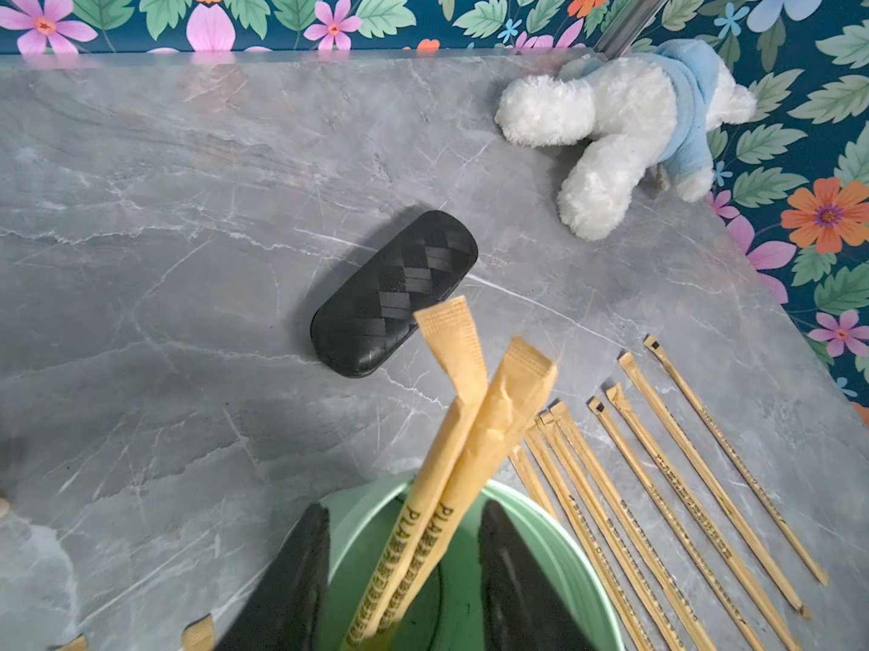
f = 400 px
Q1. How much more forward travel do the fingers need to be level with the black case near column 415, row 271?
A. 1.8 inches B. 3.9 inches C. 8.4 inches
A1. C. 8.4 inches

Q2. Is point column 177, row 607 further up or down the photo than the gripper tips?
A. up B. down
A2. B. down

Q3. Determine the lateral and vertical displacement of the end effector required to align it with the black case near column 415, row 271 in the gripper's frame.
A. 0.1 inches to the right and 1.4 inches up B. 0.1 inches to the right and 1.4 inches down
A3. B. 0.1 inches to the right and 1.4 inches down

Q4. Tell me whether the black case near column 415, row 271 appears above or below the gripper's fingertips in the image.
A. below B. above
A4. B. above

